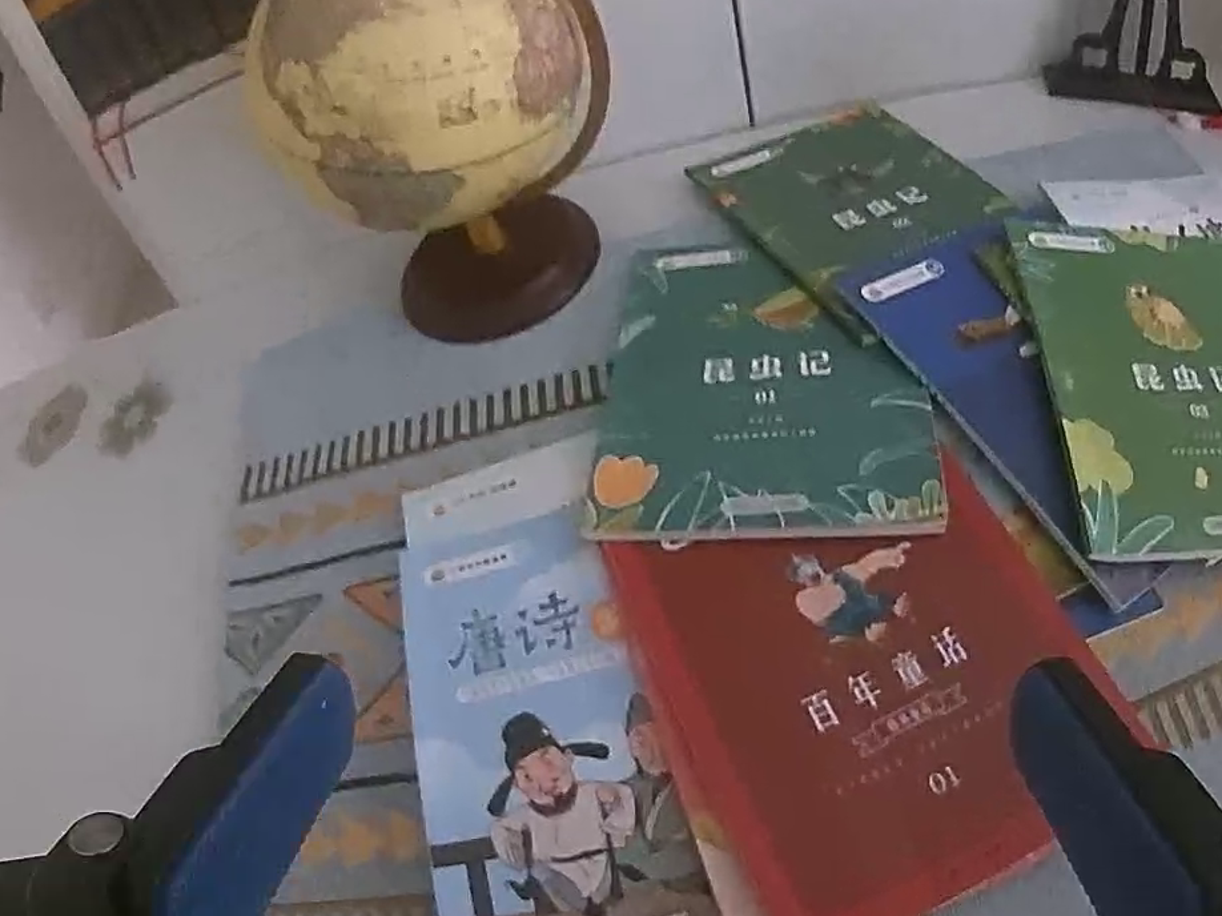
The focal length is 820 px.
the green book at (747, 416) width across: 165 mm.
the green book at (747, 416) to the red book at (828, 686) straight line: 147 mm.
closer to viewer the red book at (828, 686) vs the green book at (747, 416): The red book.
